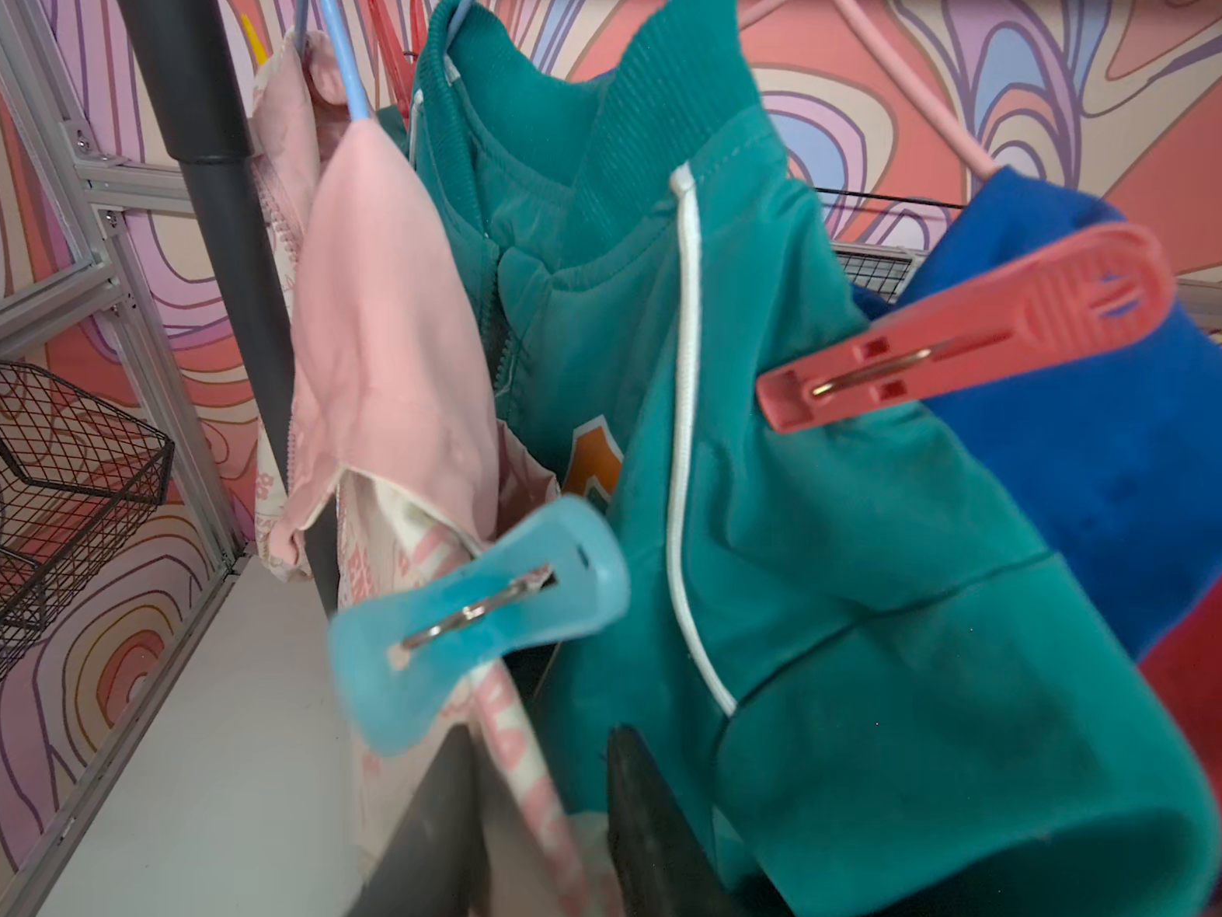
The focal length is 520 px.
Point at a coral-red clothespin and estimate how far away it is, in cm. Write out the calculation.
Position in the image: (1068, 305)
Endpoints: (945, 291), (984, 382)
Size in the image = √((984 - 945)² + (382 - 291)²) = 99 px
True size ≈ 1.6 cm
Distance from the camera = focal length · true size / size in the image = 520 · 1.6 / 99 = 8.4 cm
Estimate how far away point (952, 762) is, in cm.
10.2
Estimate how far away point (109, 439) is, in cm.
54.8
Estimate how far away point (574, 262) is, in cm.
16.4
